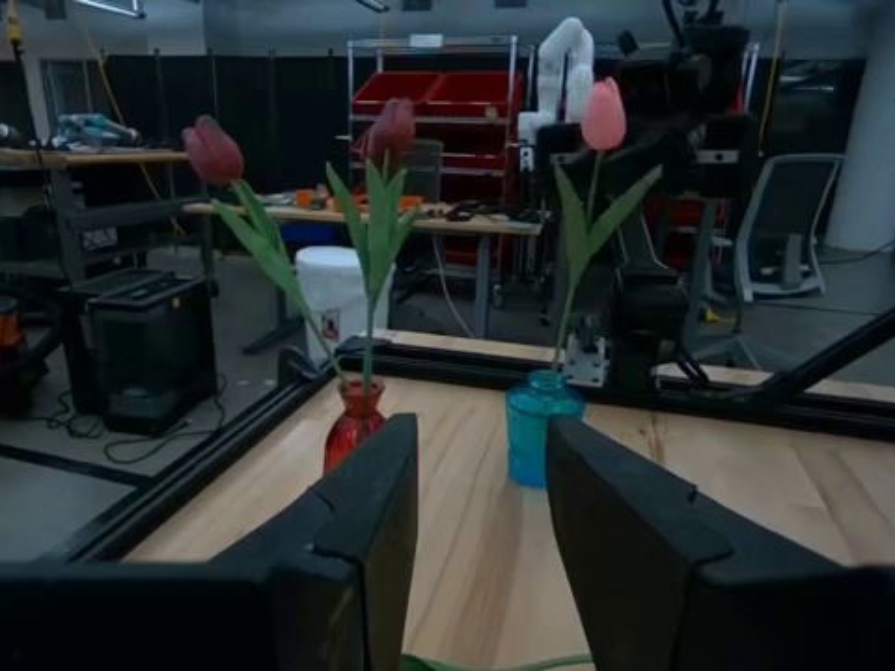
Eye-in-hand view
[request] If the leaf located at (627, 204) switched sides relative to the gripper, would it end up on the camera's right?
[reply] no
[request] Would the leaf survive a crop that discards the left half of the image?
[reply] yes
